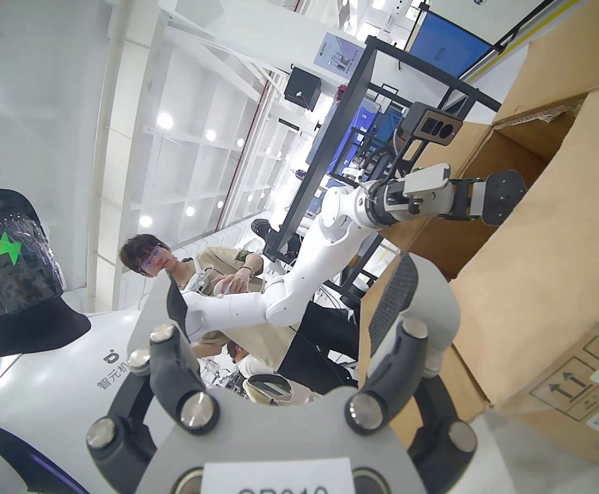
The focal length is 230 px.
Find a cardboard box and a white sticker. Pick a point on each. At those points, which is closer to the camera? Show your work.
Cardboard box: pixel (525, 287), depth ≈ 14.0 cm
White sticker: pixel (310, 475), depth ≈ 4.5 cm
Depths: 4.5 < 14.0
Closer: white sticker
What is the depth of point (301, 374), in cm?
90.3
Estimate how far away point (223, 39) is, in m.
2.929
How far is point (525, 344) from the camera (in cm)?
12.1
